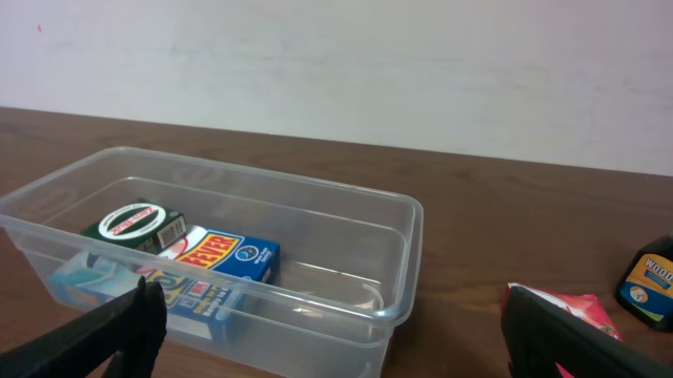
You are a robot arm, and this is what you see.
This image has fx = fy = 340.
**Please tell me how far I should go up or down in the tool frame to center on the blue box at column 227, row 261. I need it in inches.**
4.5 in down

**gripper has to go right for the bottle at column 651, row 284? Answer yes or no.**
yes

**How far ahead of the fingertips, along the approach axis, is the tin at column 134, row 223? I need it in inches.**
7.7 in

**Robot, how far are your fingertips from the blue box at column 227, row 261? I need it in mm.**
230 mm

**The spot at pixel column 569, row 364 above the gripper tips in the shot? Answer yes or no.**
no

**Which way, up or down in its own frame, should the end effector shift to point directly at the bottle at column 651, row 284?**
down

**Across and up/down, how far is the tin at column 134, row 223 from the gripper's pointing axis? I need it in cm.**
18.4 cm left, 8.8 cm down

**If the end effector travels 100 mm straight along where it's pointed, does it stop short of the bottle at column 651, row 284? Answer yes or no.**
yes

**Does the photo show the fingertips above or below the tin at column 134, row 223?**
below

